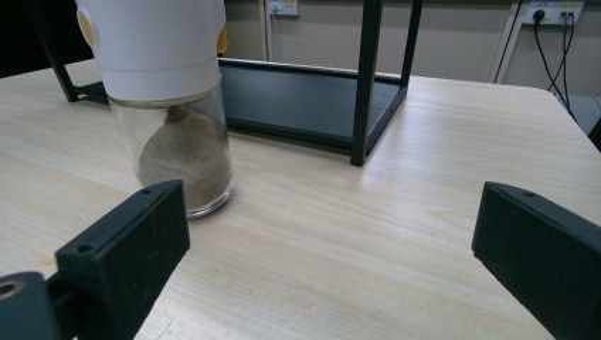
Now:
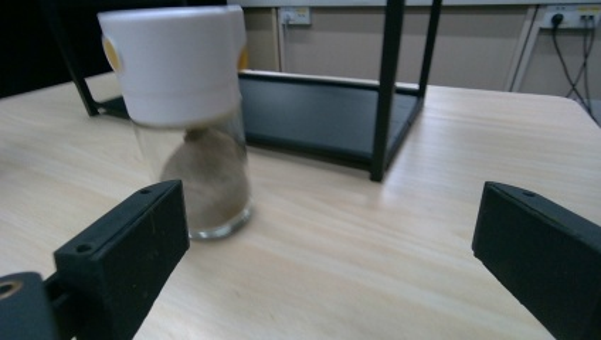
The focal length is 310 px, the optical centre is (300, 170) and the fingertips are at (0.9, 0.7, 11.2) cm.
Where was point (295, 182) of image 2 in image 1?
[276, 165]
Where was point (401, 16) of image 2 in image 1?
[380, 3]
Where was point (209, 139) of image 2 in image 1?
[189, 121]
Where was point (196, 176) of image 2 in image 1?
[176, 156]
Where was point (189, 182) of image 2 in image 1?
[168, 162]
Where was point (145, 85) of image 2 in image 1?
[121, 59]
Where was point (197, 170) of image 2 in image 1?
[177, 151]
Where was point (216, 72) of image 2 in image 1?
[194, 48]
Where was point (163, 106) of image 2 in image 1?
[141, 83]
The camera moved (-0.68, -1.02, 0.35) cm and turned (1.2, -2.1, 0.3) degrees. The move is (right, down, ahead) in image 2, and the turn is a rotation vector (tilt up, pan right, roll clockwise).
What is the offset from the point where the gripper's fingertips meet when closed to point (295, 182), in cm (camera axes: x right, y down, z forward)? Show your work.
Same point in image 1: (276, 165)
Lens distortion: small
Without the rotation = (276, 165) rotated by (-1.2, 2.1, -0.3) degrees = (287, 172)
Disparity in y = 172 - 182 = -10 px
Pixels from centre = 172 - 170 = 2 px
Depth = (focal length * move down - pixels from centre * move ahead) / disparity = (310 * (-1.02) - 2 * 0.35) / (-10) = (-316.2 - 0.7) / (-10) = -316.9 / (-10) = 31.7 cm
Right of the camera = (x - centre x) * depth / focal length = (295 - 300) * 31.7 / 310 = -0.5 cm
Down from the camera = (y - centre y) * depth / focal length = (182 - 170) * 31.7 / 310 = 1.2 cm
Offset = (right, down, depth) - fingertips = (-0.5, 1.2, 31.7) - (0.9, 0.7, 11.2) = (-1.4, 0.5, 20.5) cm
Between the fingers? no
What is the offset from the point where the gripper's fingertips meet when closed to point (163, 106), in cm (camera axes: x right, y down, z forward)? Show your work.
Same point in image 1: (141, 83)
Lens distortion: small
Without the rotation = (141, 83) rotated by (-1.2, 2.1, -0.3) degrees = (155, 92)
Disparity in y = 92 - 106 = -14 px
Pixels from centre = 92 - 170 = -78 px
Depth = (focal length * move down - pixels from centre * move ahead) / disparity = (310 * (-1.02) - (-78) * 0.35) / (-14) = (-316.2 - (-27.3)) / (-14) = -288.9 / (-14) = 20.6 cm
Right of the camera = (x - centre x) * depth / focal length = (163 - 300) * 20.6 / 310 = -9.1 cm
Down from the camera = (y - centre y) * depth / focal length = (106 - 170) * 20.6 / 310 = -4.3 cm
Offset = (right, down, depth) - fingertips = (-9.1, -4.3, 20.6) - (0.9, 0.7, 11.2) = (-10.0, -5.0, 9.4) cm
Between the fingers? no
